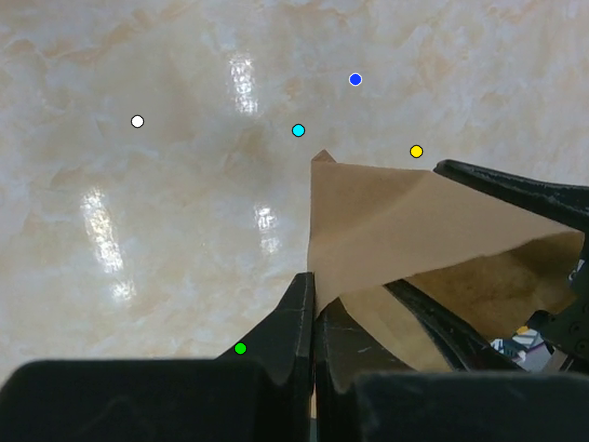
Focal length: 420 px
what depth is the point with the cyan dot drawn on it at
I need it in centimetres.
31.1
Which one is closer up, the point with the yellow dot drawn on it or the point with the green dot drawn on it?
point with the green dot drawn on it
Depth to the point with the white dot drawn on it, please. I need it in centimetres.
26.2
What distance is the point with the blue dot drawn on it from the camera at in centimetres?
31.9
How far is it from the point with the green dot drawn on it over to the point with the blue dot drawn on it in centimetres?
27.6
